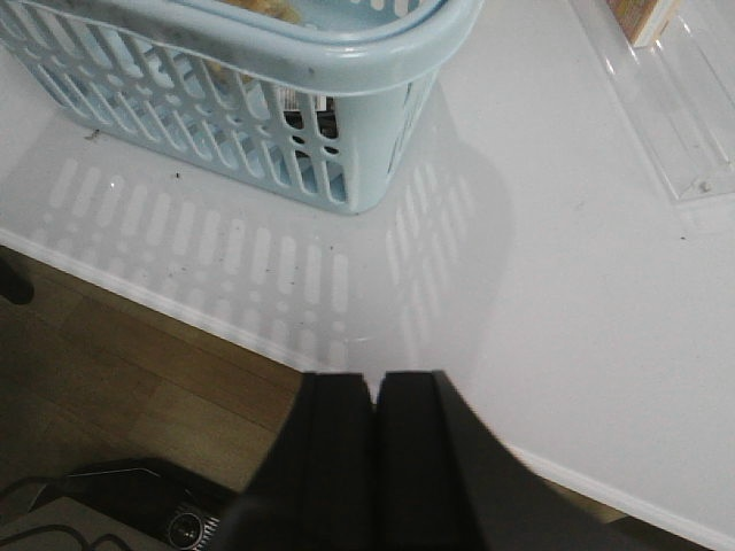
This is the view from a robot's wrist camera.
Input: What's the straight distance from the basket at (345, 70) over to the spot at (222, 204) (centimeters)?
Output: Somewhere around 21 centimeters.
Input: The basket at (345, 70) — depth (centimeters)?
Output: The camera is 22 centimeters from the basket at (345, 70).
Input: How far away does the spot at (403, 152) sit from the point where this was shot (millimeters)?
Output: Estimated at 421 millimeters.
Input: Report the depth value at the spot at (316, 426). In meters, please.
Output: Roughly 0.09 meters from the viewpoint.
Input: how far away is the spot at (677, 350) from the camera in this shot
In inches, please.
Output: Roughly 14 inches.
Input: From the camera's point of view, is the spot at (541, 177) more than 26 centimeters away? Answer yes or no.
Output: yes
